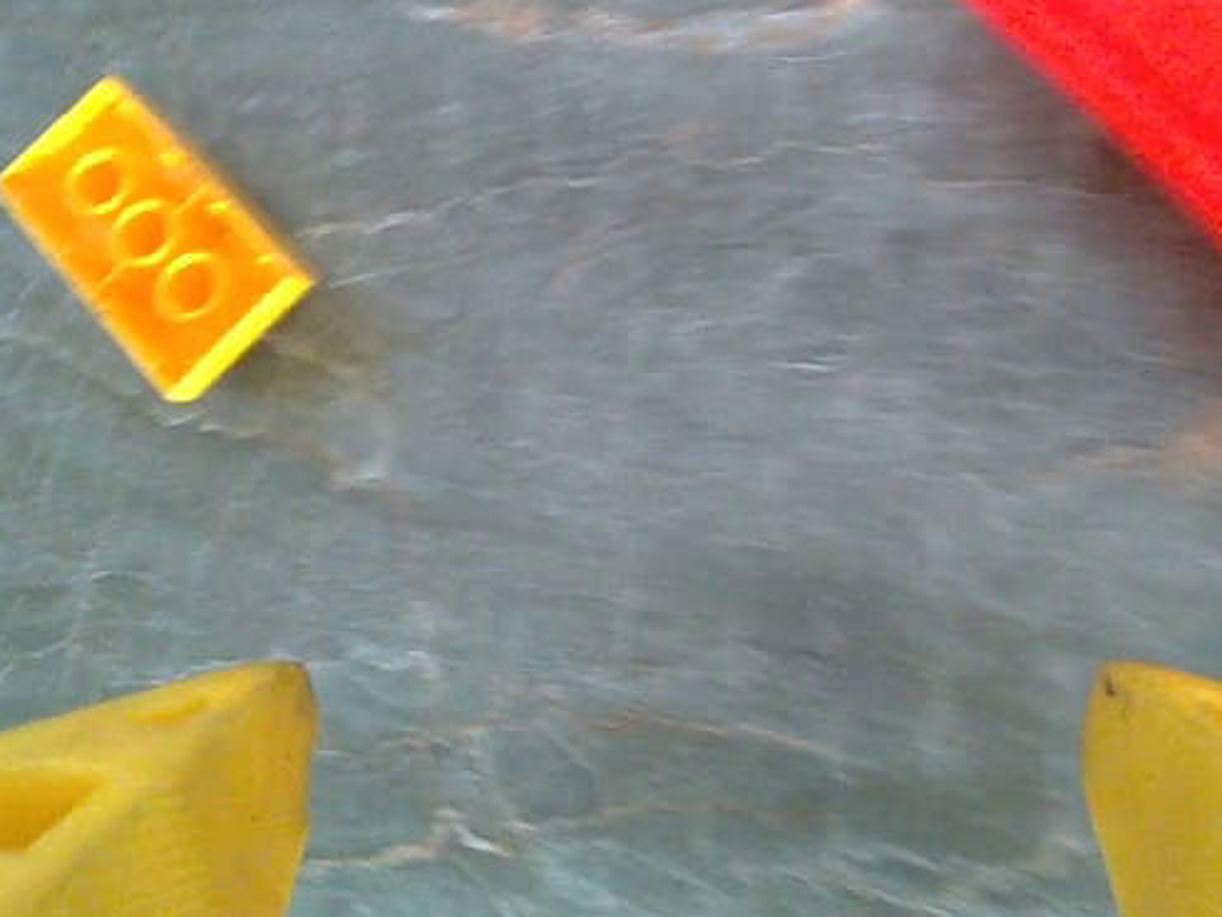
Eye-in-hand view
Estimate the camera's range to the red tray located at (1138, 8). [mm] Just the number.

151

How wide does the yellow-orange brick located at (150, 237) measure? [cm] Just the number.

3.5

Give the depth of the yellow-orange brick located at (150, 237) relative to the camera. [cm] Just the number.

18.7

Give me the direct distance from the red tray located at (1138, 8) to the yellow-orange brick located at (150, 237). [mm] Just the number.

182

